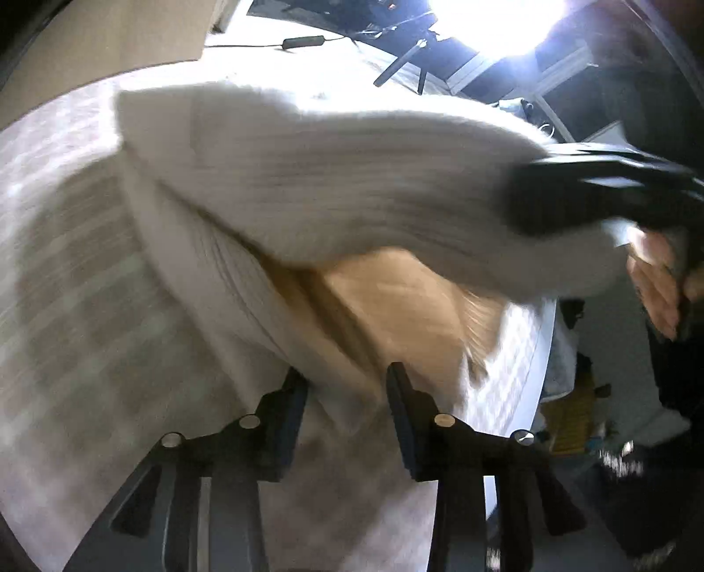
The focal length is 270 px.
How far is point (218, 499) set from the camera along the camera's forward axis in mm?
49
